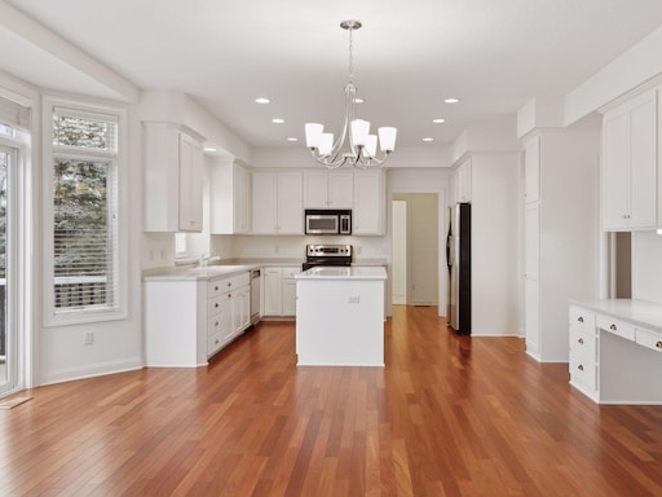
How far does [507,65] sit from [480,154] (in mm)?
2400

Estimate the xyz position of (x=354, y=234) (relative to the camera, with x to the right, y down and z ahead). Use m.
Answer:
(0.40, -0.22, 8.28)

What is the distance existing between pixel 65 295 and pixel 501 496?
4.00m

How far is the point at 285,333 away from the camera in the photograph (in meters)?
6.98

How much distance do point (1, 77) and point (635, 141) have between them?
4.90m

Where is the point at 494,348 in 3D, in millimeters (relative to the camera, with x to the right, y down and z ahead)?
(1913, 1170, 5827)

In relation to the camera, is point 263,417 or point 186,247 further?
point 186,247

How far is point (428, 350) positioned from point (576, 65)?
3306 mm

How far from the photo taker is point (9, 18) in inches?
129

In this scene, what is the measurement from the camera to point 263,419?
3.55 meters

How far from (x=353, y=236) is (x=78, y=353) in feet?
15.4

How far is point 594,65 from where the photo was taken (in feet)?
13.6

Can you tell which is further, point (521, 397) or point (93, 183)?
point (93, 183)

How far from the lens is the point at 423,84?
479 centimetres

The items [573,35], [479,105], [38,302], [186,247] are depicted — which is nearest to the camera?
[573,35]

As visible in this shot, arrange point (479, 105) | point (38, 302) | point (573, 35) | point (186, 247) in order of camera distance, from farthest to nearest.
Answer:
point (186, 247), point (479, 105), point (38, 302), point (573, 35)

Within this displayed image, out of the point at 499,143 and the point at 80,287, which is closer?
the point at 80,287

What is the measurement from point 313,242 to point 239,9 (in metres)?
5.37

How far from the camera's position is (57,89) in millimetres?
4570

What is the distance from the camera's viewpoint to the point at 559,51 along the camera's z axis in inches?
152

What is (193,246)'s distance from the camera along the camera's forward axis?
723 cm

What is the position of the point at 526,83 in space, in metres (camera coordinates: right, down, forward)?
(1.84, -1.54, 4.65)

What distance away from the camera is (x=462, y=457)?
288 cm
